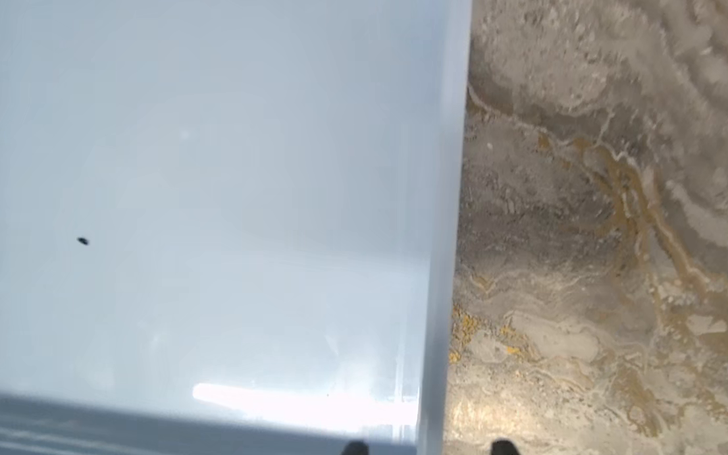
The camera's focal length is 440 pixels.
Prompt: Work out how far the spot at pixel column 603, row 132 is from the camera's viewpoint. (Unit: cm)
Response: Somewhere near 16.8 centimetres.

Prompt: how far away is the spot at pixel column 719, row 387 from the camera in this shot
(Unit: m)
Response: 0.163 metres.

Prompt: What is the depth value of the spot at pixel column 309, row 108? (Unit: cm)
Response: I'd say 19.5 centimetres.

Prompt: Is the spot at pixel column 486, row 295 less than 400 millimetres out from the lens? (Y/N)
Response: Y.

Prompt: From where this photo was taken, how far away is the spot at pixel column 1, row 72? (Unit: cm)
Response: Roughly 22.7 centimetres from the viewpoint.

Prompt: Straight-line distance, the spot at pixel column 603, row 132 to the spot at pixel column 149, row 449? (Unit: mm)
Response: Around 241 millimetres, point to point.

